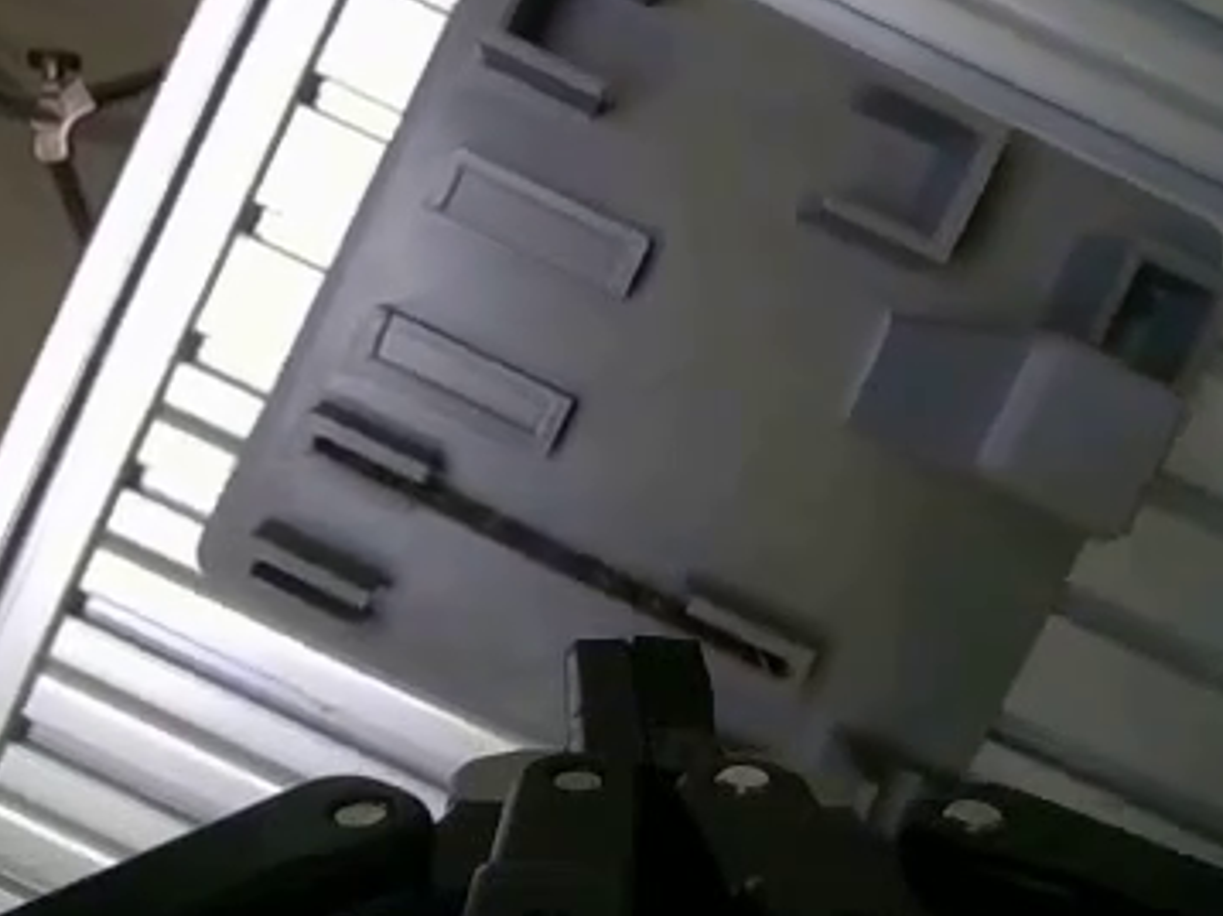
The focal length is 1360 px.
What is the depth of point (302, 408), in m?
0.365
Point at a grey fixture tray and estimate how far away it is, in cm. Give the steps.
Position in the image: (708, 333)
Edges: (349, 233), (1064, 574)
Apparent size = √((1064 - 349)² + (574 - 233)²) = 792 px
Physical size ≈ 21.6 cm
Depth = focal length × physical size / apparent size = 1360 × 21.6 / 792 = 37.1 cm
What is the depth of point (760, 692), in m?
0.366
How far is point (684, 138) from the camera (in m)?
0.363
